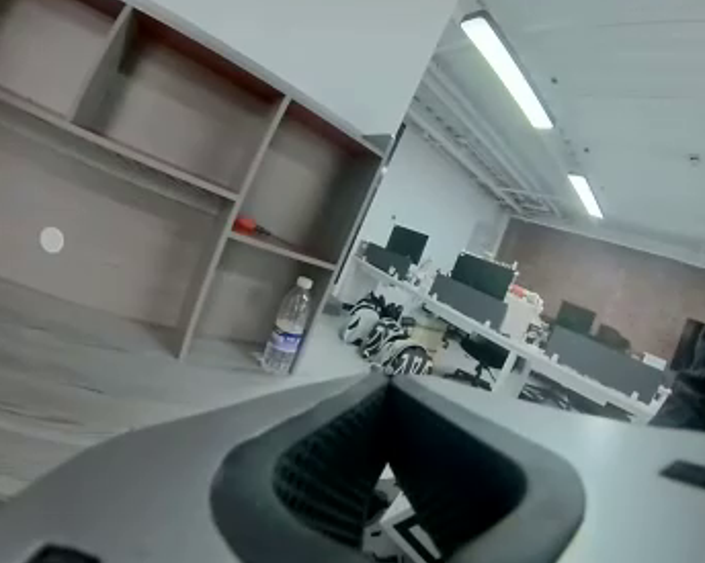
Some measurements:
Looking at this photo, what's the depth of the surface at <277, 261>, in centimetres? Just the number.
76.4
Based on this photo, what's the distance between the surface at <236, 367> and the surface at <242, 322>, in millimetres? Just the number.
142
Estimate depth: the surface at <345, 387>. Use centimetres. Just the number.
10.5
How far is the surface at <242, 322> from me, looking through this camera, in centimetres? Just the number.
77.3
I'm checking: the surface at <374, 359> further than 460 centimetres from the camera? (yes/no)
no
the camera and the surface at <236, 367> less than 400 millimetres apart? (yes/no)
no
